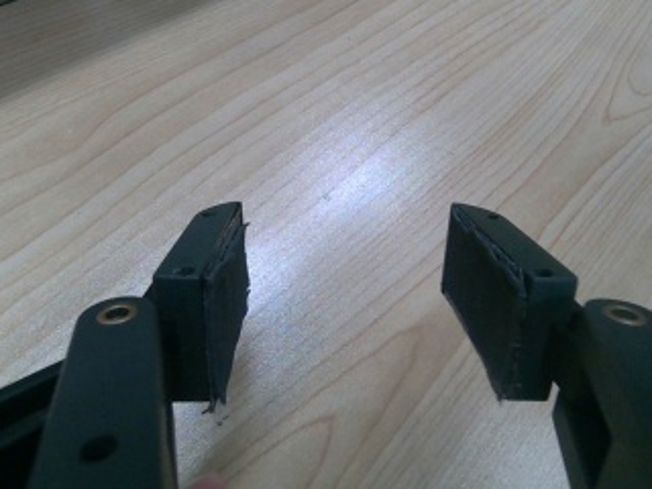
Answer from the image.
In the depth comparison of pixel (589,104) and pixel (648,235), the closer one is pixel (648,235).
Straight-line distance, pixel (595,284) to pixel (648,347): 4.2 inches.
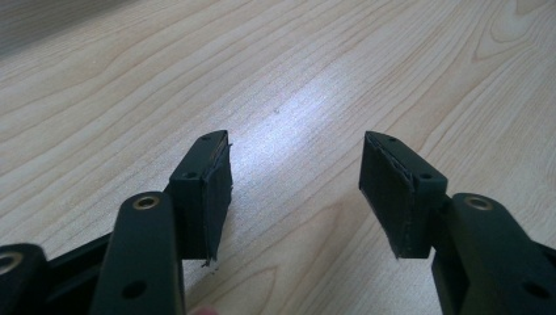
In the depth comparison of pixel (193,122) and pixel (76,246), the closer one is pixel (76,246).
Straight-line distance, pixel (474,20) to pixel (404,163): 7.2 inches.
